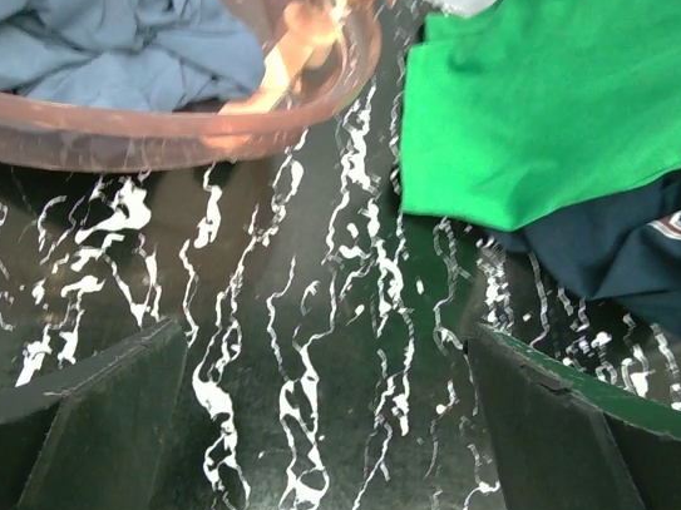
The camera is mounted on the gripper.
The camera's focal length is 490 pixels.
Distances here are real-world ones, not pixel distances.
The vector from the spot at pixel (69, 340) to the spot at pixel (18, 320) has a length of 0.030 metres.
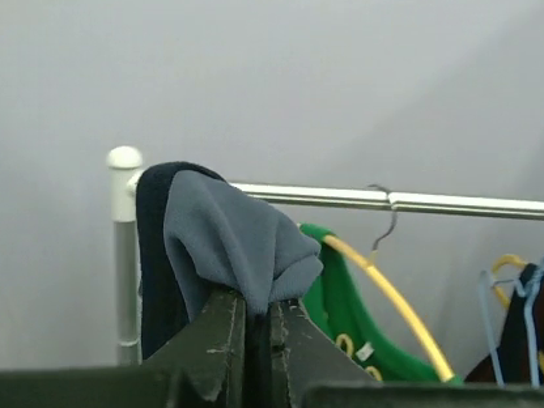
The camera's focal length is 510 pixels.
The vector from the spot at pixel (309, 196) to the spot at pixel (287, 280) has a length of 0.325 metres.
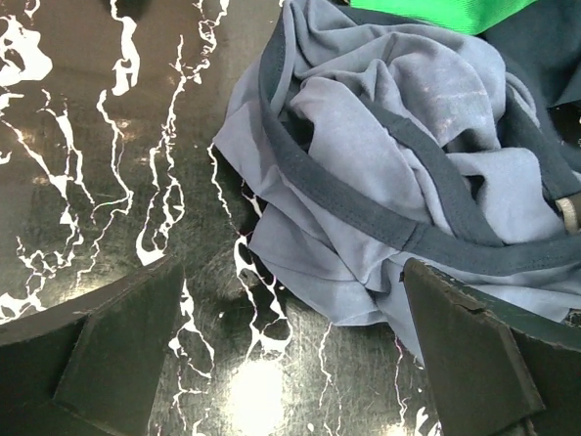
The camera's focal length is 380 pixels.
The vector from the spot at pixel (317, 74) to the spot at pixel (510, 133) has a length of 0.113 metres.
